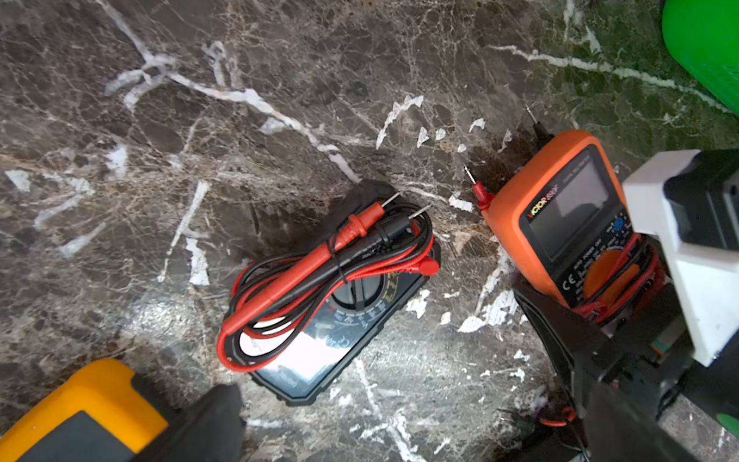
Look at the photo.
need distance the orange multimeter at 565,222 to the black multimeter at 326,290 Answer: 14.5 cm
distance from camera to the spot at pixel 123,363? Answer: Estimated at 21.9 cm.
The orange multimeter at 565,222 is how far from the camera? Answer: 21.0 cm from the camera.
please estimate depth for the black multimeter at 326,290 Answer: Approximately 18.5 cm.
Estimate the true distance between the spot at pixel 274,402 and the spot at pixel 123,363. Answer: About 8.3 cm apart.
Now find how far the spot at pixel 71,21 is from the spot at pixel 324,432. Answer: Close to 25.1 cm.
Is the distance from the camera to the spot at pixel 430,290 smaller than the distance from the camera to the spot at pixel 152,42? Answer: no
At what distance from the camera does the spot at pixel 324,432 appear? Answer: It's about 25.6 cm away.
